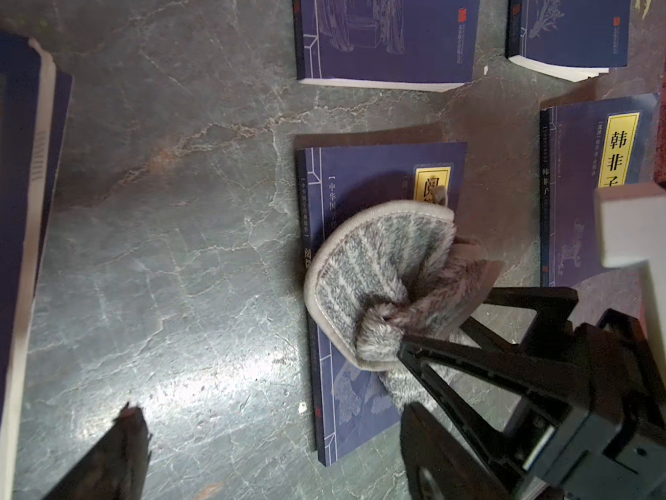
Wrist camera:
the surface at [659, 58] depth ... 55 centimetres
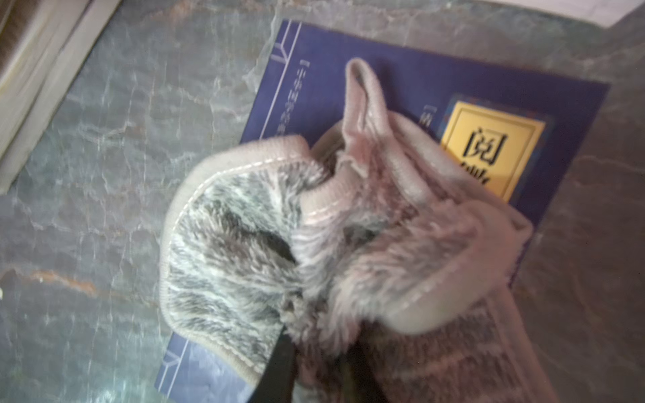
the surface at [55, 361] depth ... 15 centimetres
